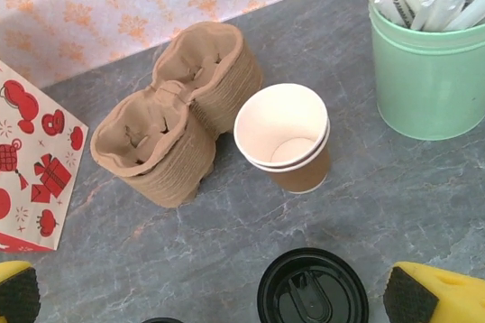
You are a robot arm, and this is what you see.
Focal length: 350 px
Input: Is the separation between the lid @ (x=311, y=300) and the tool tip below 0.1 metres?
1. Yes 2. No
Output: 2
Input: Is the separation between the unlidded cup @ (x=281, y=125) and the tool tip below 0.1 metres?
1. Yes 2. No
Output: 2
